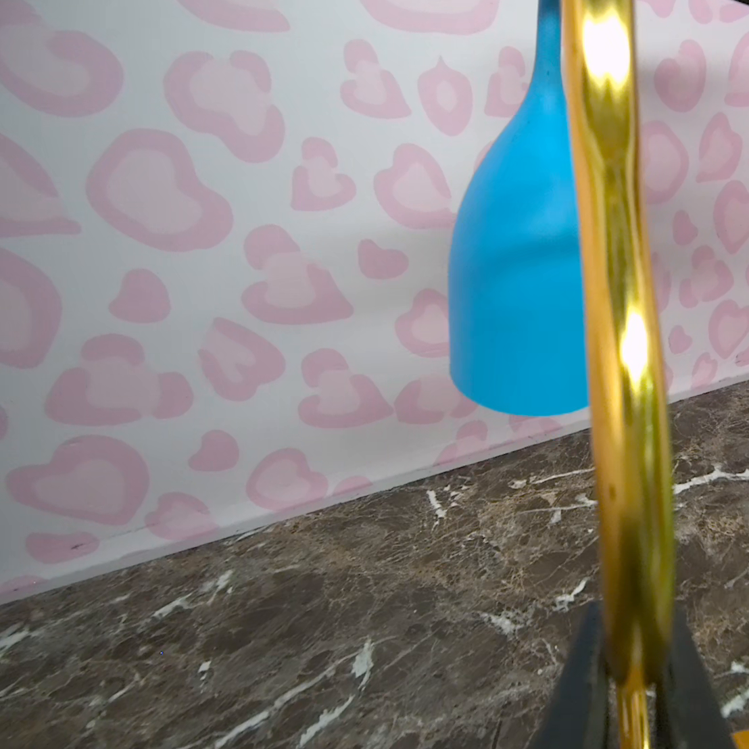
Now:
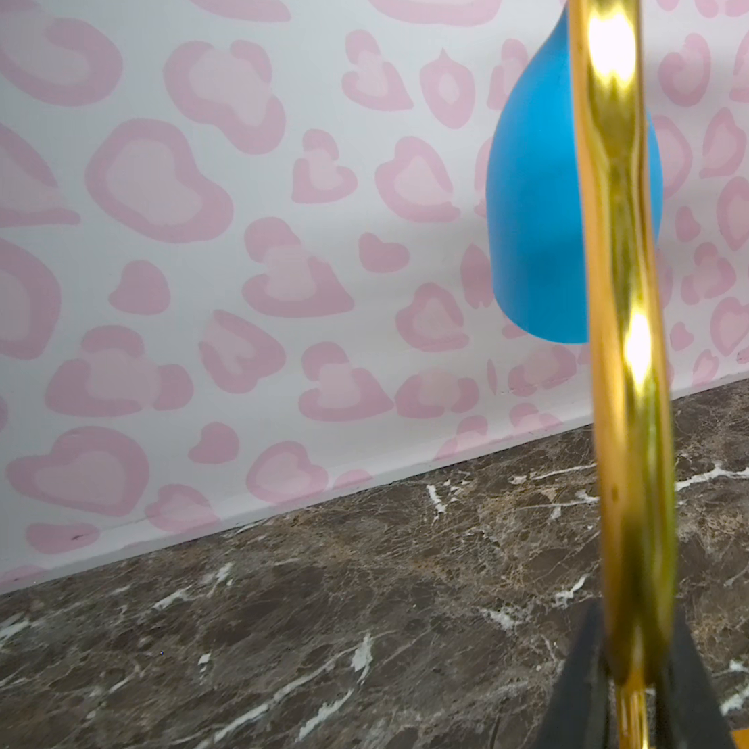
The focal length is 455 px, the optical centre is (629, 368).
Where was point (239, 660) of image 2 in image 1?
[240, 667]
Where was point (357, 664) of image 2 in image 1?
[358, 670]
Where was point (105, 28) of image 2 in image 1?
[106, 39]
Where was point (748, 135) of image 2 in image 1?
[744, 139]
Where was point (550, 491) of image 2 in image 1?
[550, 495]
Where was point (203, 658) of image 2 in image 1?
[204, 665]
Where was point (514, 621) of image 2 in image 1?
[514, 625]
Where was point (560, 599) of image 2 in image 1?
[561, 602]
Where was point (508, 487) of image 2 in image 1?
[508, 492]
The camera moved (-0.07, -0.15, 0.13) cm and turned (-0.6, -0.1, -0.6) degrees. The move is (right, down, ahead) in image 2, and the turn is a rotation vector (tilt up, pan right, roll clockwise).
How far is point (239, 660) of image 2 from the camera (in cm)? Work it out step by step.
Match in image 1: (240, 667)
Lens distortion: small, but non-square pixels can throw off triangulation
Estimated depth ≈ 28.3 cm
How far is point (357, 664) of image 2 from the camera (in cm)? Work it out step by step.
Match in image 1: (358, 670)
Lens distortion: small, but non-square pixels can throw off triangulation
Estimated depth ≈ 28.2 cm
